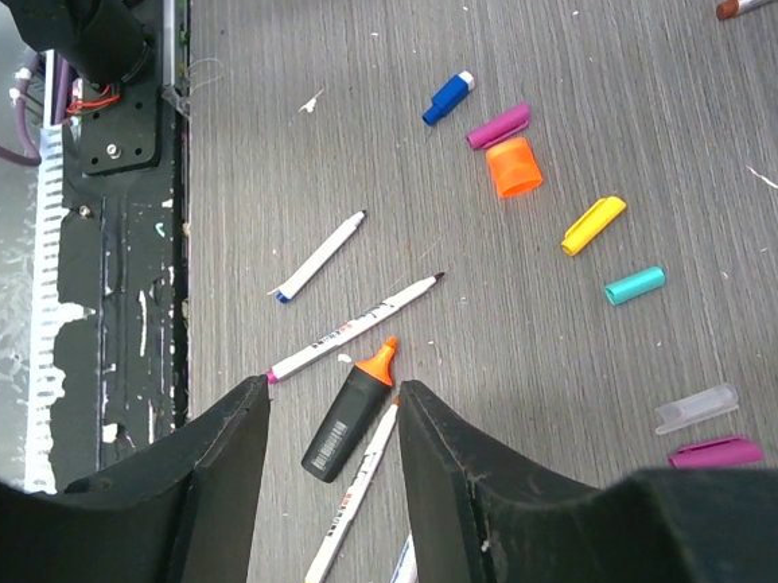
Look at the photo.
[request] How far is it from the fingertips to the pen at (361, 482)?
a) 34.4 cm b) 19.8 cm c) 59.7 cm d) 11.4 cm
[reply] b
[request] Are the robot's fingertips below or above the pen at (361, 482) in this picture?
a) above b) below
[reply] a
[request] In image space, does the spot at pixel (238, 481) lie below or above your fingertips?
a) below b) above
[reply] a
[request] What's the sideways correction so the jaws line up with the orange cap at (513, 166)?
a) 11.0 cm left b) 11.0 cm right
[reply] b
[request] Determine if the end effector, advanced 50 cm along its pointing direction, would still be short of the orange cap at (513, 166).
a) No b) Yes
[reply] a
